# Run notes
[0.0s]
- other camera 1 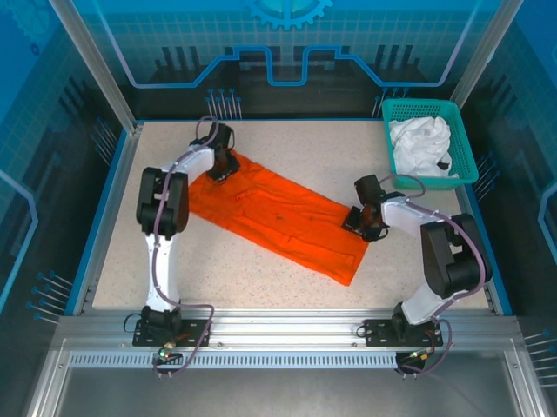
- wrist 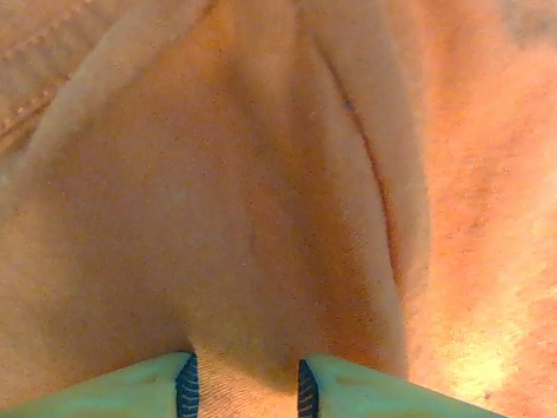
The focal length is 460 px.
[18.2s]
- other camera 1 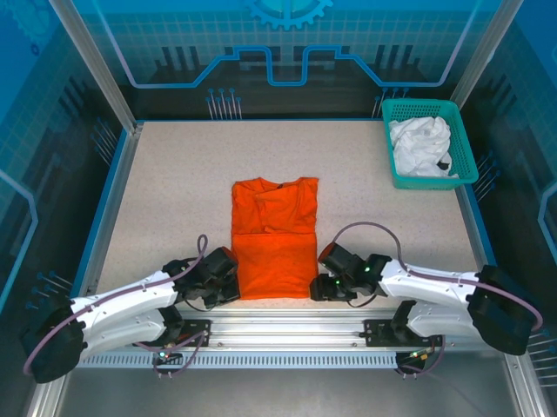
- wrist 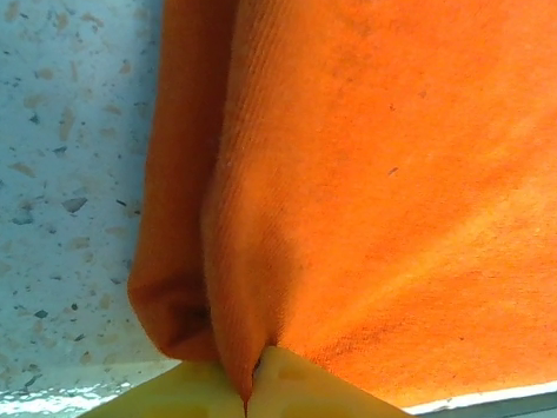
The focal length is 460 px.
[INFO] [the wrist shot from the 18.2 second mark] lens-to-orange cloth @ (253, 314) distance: 8.6 centimeters
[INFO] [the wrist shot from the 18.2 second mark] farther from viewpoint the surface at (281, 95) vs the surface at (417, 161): The surface at (417, 161)
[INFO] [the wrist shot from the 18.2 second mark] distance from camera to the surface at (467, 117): 9.9 centimeters
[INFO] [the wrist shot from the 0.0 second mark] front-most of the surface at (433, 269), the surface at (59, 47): The surface at (59, 47)
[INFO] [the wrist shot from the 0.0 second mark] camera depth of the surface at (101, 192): 9.2 centimeters
